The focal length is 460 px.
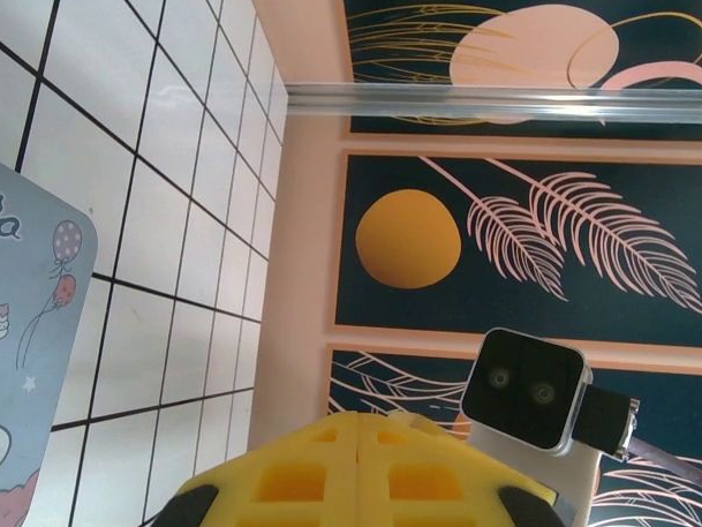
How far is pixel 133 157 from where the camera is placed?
0.35 metres

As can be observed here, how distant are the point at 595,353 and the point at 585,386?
2.027 feet

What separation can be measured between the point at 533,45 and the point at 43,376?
2.448 feet

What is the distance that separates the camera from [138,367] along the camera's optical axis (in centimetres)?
37.4

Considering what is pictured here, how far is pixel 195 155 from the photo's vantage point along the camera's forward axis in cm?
45.6

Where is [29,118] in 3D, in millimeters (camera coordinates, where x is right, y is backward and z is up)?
(-179, -252, 81)

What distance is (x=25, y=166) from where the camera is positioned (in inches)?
9.87

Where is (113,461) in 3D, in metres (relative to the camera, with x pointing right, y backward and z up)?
(-0.183, -0.346, -0.153)

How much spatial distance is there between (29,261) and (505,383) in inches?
7.44

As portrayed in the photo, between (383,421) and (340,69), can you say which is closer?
(383,421)

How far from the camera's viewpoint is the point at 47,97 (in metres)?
0.26

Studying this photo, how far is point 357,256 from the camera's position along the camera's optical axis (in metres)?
0.79

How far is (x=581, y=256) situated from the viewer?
0.75 meters

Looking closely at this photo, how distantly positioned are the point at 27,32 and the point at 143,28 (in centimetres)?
12.3

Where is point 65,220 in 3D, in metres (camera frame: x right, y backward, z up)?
(-0.113, -0.179, 0.017)

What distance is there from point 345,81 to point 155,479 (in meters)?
0.68

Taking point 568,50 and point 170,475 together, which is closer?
point 170,475

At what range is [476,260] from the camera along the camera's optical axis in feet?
2.51

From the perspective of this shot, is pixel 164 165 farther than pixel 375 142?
No

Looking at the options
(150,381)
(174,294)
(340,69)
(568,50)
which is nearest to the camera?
(150,381)

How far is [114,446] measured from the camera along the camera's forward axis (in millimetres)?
347

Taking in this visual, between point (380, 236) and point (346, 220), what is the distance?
0.07 meters

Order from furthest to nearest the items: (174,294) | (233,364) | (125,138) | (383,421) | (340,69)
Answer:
1. (340,69)
2. (233,364)
3. (174,294)
4. (125,138)
5. (383,421)
